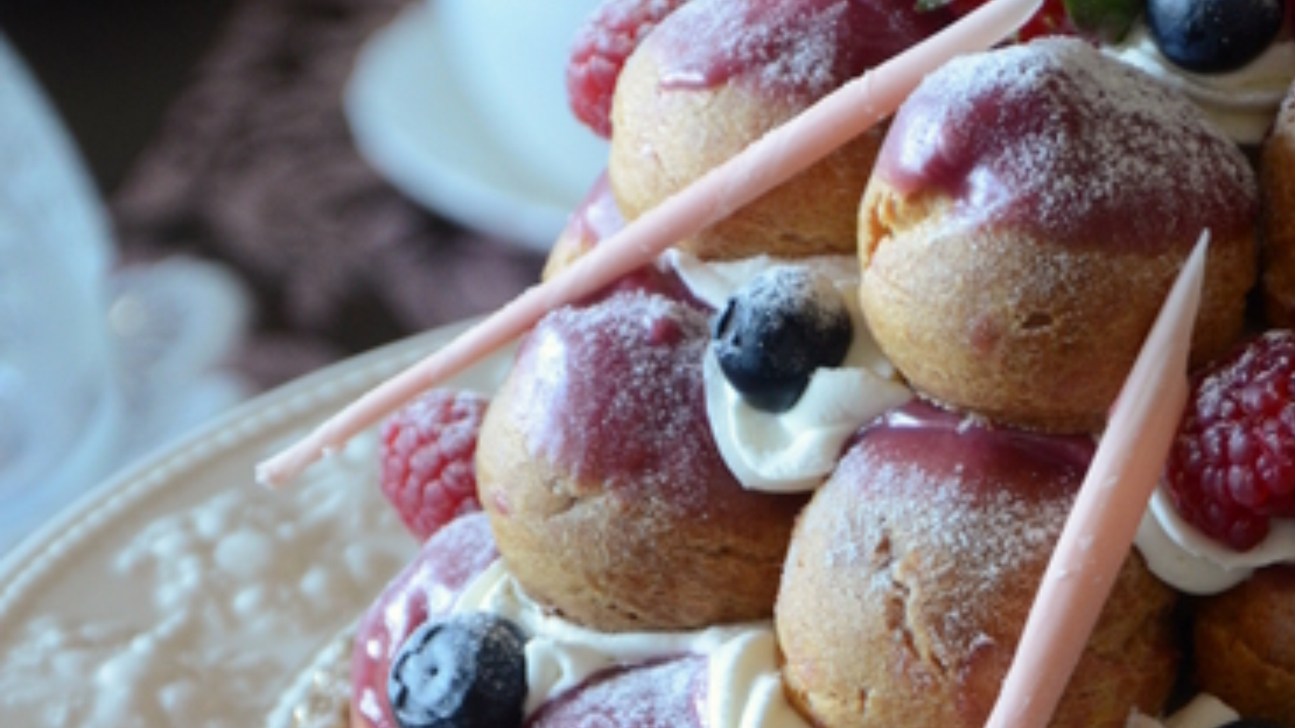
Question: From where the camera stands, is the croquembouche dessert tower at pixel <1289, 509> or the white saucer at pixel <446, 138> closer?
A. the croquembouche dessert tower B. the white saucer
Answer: A.

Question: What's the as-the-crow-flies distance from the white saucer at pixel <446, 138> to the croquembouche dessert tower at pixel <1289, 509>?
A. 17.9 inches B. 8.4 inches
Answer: A.

